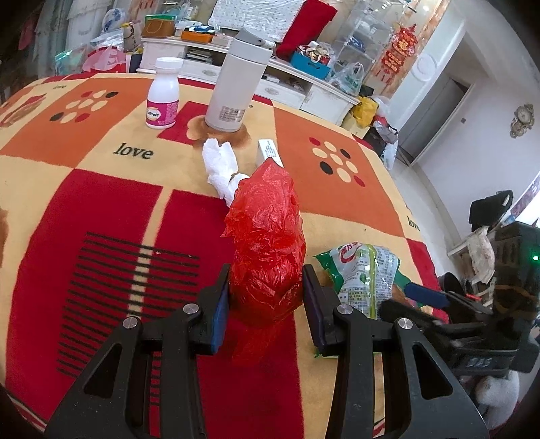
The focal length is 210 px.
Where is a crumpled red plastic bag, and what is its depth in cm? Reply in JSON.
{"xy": [267, 243], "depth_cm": 9.4}
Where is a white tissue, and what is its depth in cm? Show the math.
Pixel: (221, 165)
Opposite edges: (207, 178), (236, 162)
Apparent size = sqrt((236 - 207)^2 + (178 - 162)^2) = 33 px
Real size: about 3.6 cm
Distance from the camera = focal length * real size / apparent size = 210 * 3.6 / 33 = 22.9 cm
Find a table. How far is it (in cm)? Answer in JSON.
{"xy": [101, 209], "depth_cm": 15.7}
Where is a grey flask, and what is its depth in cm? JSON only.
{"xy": [233, 88], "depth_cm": 25.7}
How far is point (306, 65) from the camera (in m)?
1.28
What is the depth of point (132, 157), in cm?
20.9
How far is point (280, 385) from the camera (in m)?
0.13
